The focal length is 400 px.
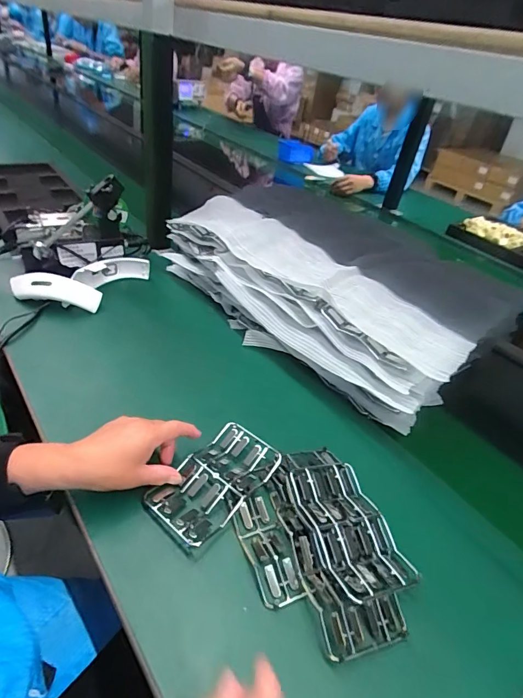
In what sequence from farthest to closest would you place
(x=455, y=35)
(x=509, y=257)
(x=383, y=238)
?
(x=509, y=257)
(x=383, y=238)
(x=455, y=35)

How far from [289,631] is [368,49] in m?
0.608

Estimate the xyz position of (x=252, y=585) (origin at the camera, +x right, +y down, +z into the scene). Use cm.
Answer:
(-0.9, 24.0, 40.5)

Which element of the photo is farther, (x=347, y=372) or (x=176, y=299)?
(x=176, y=299)

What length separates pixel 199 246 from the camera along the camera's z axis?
2.479 feet

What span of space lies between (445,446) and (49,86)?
8.853ft

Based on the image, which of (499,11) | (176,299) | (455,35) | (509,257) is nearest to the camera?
(455,35)

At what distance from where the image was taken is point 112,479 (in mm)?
412

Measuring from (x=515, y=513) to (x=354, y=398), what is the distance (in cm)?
27.3

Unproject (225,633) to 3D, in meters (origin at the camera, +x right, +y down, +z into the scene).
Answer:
(-0.033, 0.261, 0.366)

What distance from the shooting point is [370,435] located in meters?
0.602

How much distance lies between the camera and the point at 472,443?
641mm

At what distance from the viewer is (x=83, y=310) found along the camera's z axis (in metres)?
0.698

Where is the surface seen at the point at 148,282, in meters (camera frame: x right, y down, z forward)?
(-0.229, -0.134, 0.810)

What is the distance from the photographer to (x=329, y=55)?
1.584ft

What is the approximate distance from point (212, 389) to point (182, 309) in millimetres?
186

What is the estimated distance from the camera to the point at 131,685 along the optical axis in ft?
1.762

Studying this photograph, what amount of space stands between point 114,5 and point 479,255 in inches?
44.42

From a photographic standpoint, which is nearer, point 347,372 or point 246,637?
point 246,637

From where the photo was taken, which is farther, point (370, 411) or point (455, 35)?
point (370, 411)

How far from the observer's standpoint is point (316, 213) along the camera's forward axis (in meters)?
0.840

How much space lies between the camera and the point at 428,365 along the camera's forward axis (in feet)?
1.678

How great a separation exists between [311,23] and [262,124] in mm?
1721
